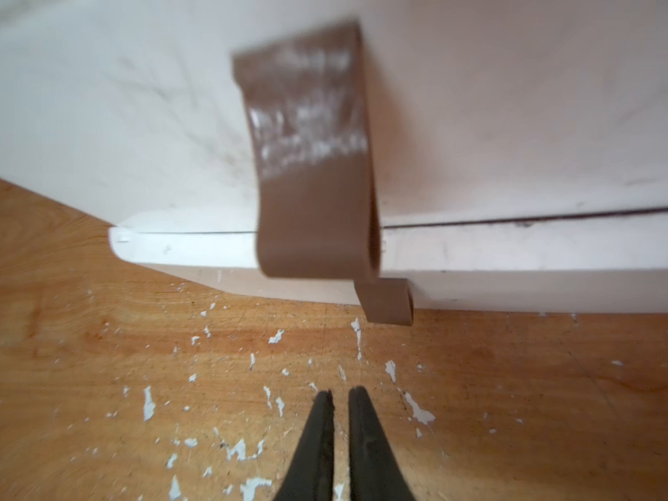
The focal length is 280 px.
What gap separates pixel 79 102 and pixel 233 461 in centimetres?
17.9

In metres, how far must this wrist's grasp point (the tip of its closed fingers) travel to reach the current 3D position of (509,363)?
0.090

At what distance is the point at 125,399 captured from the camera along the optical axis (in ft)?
0.684

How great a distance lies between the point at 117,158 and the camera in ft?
0.240

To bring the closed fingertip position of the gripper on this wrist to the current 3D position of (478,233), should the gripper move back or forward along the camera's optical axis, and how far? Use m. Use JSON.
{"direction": "back", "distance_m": 0.018}

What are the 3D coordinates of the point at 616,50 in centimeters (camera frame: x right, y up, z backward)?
(3.8, 2.5, -3.6)

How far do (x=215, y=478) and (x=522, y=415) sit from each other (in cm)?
16.8

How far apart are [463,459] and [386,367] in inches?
1.94

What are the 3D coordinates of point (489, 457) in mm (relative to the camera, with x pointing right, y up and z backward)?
(70, -87, -126)

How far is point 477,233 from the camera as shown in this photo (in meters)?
0.079

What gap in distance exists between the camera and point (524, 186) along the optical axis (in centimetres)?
6.1

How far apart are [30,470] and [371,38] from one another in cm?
34.2

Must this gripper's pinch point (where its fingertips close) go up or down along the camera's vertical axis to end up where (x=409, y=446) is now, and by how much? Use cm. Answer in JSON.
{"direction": "down", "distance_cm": 4.0}

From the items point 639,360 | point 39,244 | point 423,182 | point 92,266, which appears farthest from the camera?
point 39,244

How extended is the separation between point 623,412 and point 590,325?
3.3cm

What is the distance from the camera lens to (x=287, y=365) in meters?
0.173

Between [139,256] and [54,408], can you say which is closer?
[139,256]

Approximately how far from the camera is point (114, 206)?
105 millimetres

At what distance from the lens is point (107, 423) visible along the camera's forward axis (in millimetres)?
207

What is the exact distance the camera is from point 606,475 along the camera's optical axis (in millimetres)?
112

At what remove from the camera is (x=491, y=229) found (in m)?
0.077

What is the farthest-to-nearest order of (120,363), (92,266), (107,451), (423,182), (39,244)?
(39,244) → (92,266) → (120,363) → (107,451) → (423,182)

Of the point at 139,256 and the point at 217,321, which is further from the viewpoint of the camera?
the point at 217,321

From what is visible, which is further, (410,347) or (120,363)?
(120,363)

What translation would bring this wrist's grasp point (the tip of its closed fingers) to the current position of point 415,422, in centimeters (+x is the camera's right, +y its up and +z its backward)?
(3.8, -3.1, -4.4)

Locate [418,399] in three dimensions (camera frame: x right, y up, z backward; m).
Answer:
(0.043, -0.070, -0.143)

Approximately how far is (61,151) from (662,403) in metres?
0.226
